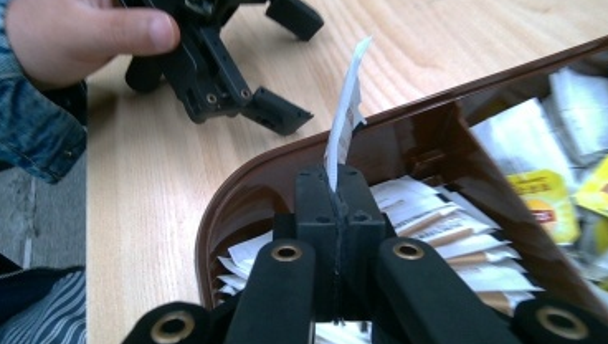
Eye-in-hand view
Q: Estimate depth: point (x=607, y=283). Answer in m. Leave out the unit.
A: 0.132
Q: From where this photo was taken, how far away is point (x=521, y=32) (m)? Leave out the unit.
A: 0.257
Q: Please compute the straight-line distance between point (x=25, y=7) and point (x=344, y=255). Answer in m. Leave out the unit.
A: 0.219
Q: Given point (x=281, y=156) and point (x=25, y=7), return the one farther from the camera.
A: point (x=25, y=7)
Q: Compared with point (x=344, y=255), is point (x=14, y=197) farther from the camera?
A: yep
